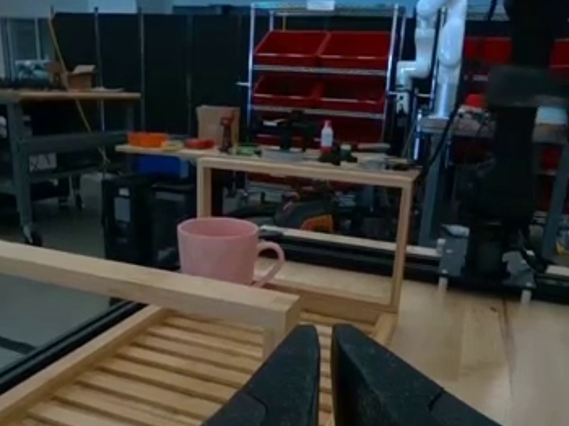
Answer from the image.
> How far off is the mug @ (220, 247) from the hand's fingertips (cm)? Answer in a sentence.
The gap from the gripper tips to the mug @ (220, 247) is around 44 cm.
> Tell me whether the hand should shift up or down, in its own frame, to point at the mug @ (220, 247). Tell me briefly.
Move down.
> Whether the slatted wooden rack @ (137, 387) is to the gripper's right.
No
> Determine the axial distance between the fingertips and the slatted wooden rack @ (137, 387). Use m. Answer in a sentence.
Projected onto the approach axis, the distance from the fingertips to the slatted wooden rack @ (137, 387) comes to 0.28 m.
